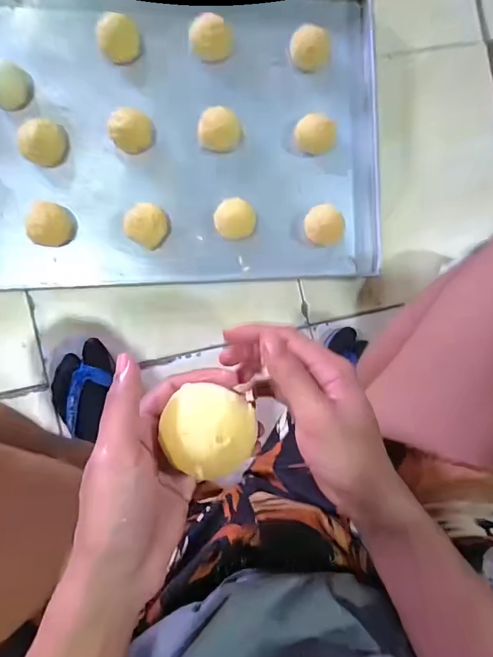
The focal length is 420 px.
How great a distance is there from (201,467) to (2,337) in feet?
1.605

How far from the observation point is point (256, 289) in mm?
659

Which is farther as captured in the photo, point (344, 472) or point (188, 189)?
point (188, 189)

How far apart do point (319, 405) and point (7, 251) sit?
0.557 m

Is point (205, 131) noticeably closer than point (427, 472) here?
No

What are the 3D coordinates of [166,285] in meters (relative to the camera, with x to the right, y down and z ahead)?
(-0.121, -0.066, 0.641)

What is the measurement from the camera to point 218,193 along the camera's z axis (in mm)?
647

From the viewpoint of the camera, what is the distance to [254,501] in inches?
14.75

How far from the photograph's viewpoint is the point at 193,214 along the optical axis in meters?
0.642

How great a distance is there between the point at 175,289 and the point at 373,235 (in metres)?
0.328

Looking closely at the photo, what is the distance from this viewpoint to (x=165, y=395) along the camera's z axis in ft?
0.860

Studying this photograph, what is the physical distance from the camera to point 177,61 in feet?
2.084

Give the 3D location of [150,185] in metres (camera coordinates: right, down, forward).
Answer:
(-0.146, -0.216, 0.637)

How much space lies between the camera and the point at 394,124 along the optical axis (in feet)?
2.383

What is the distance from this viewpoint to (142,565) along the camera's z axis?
0.754ft

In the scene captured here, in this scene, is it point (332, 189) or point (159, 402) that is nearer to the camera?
point (159, 402)

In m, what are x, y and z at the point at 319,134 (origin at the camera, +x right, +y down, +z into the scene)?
(0.109, -0.291, 0.630)

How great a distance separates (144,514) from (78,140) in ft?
1.926

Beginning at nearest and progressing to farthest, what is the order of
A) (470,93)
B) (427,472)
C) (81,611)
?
1. (81,611)
2. (427,472)
3. (470,93)

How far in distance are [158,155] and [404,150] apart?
0.410 m

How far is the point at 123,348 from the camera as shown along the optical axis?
0.635m

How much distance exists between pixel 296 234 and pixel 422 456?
42.7 cm

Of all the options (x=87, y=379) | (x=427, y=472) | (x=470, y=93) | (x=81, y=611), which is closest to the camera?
(x=81, y=611)
